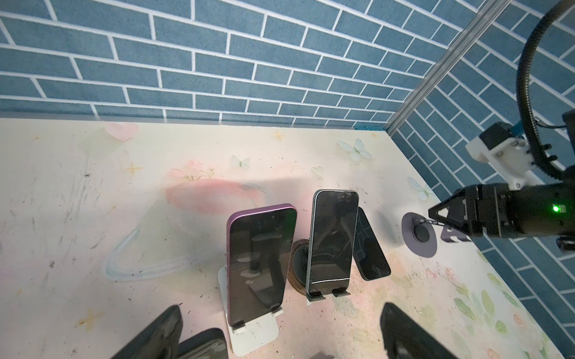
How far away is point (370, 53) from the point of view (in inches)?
19.28

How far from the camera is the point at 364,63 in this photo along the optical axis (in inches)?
20.02

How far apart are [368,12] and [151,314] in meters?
0.621

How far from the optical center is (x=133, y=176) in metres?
0.343

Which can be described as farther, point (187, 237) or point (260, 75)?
point (260, 75)

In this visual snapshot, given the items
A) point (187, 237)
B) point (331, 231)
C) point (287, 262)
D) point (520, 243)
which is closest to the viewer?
point (287, 262)

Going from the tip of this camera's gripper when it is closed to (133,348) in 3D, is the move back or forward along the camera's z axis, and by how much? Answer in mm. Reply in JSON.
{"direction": "back", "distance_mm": 27}

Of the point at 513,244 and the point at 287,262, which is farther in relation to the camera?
the point at 513,244

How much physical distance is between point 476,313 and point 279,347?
1.447ft

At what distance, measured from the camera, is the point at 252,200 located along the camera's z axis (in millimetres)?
392

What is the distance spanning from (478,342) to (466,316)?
4.1cm

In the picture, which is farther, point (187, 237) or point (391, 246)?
point (391, 246)

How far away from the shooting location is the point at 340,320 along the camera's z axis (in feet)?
1.066

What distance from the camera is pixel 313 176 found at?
482 mm

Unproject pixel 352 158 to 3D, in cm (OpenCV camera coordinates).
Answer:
(20.2, -8.9, 57.3)

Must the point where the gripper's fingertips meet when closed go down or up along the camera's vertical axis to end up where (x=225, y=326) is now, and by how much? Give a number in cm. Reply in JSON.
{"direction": "down", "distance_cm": 11.9}

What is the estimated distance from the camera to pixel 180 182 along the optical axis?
36.4 cm

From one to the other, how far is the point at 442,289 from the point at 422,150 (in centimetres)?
43.1

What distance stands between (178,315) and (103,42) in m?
0.436

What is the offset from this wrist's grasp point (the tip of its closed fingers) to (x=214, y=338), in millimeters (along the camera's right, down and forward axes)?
(-41, 34, 29)

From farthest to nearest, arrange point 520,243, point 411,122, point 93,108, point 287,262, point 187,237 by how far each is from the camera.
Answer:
point 411,122 > point 520,243 > point 93,108 > point 187,237 > point 287,262

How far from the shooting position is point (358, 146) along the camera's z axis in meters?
0.619

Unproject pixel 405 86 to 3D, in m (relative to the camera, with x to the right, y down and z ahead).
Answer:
(0.384, -0.306, 0.622)

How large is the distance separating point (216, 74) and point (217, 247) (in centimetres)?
32.6

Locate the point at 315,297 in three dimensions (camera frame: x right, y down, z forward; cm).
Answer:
(5.0, 14.0, 28.8)

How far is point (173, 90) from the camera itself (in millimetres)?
414

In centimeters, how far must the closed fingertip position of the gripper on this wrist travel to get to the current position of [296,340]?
24.6
